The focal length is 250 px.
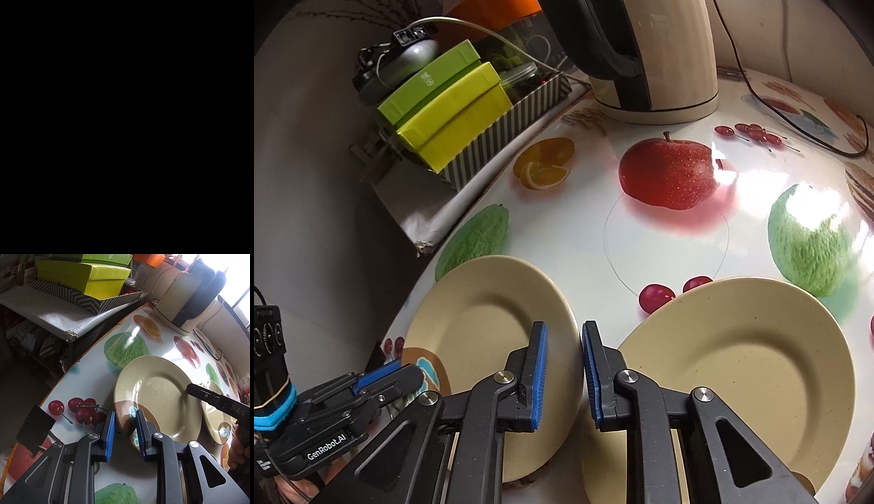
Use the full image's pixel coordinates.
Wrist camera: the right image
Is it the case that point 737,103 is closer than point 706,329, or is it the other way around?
point 706,329

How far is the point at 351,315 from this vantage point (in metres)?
0.715

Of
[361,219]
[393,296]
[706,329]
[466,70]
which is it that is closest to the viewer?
[706,329]

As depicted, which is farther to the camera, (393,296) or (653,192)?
(393,296)

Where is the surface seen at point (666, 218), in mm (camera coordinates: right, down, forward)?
(67, -22, 149)

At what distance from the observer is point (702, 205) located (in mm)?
144

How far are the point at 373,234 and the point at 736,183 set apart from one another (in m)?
1.036

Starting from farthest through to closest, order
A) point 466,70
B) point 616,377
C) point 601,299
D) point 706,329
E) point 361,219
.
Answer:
1. point 361,219
2. point 466,70
3. point 601,299
4. point 706,329
5. point 616,377

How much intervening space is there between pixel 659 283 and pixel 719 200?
74mm

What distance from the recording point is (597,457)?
3.20 inches

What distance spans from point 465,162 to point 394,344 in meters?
0.214

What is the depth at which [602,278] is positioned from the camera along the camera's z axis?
0.146m

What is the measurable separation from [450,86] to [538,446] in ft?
1.160

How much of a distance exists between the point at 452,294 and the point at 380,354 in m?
0.136

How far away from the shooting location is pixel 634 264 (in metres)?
0.143

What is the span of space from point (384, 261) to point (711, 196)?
1.050m

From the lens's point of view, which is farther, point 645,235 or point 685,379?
point 645,235

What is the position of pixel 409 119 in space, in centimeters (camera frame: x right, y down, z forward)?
(-20.0, -17.5, 24.0)

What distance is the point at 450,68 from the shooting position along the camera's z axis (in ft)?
0.750

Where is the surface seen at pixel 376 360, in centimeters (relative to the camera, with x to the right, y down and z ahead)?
(-20.4, 11.4, 19.0)

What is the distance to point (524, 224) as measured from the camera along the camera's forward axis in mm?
193

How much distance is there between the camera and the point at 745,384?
80mm

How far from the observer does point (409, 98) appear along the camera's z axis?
8.79 inches
